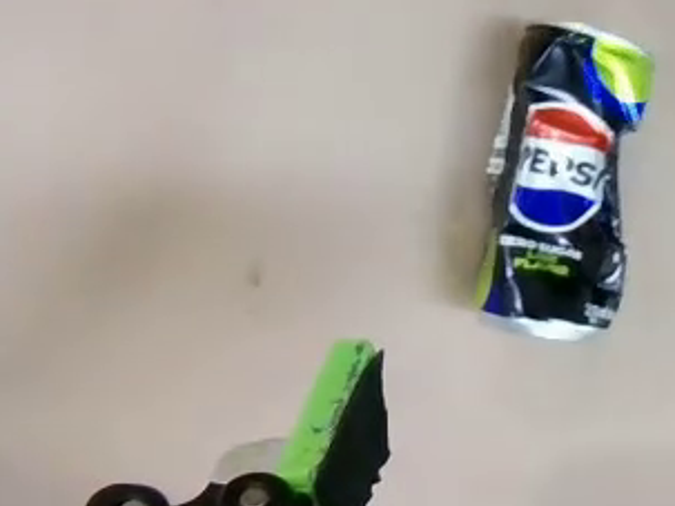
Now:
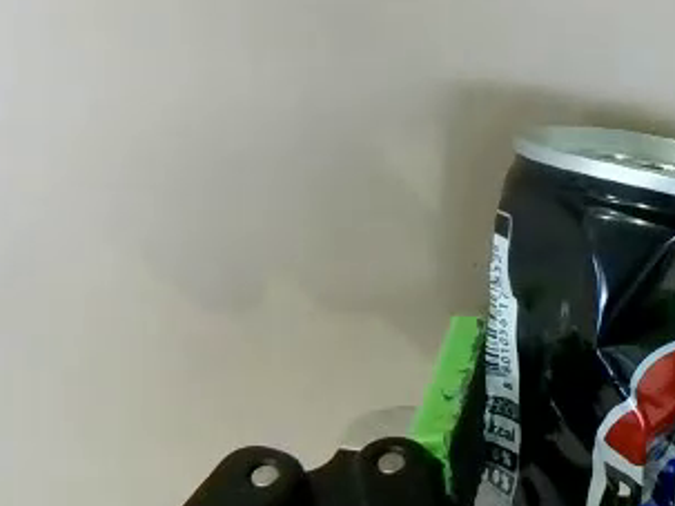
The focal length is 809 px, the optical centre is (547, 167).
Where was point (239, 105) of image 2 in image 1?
[435, 22]
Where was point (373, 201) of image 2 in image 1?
[490, 77]
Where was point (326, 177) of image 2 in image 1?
[471, 62]
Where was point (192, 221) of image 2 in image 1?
[404, 76]
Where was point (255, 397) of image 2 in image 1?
[420, 176]
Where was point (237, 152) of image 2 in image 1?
[431, 45]
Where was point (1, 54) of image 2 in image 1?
out of view
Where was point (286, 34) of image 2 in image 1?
out of view
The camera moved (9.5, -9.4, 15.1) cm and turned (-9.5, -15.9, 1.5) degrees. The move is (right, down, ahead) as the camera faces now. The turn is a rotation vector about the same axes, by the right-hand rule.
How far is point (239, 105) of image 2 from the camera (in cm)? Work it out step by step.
Match in image 1: (435, 22)
Lens distortion: too large to triangulate
Depth by eye ≈ 14.1 cm
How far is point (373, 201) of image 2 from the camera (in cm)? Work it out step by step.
Match in image 1: (490, 77)
Lens distortion: small
With the camera's turn undone = (490, 77) rotated by (9.5, 15.9, -1.5) degrees = (715, -68)
Parallax in x = 715 - 373 = 342 px
Pixels from centre = 715 - 547 = 168 px
Depth = (focal length * move right - pixels from centre * move ahead) / parallax = (809 * 9.5 - 168 * 15.1) / 342 = (7685.5 - 2536.8) / 342 = 5148.7 / 342 = 15.1 cm
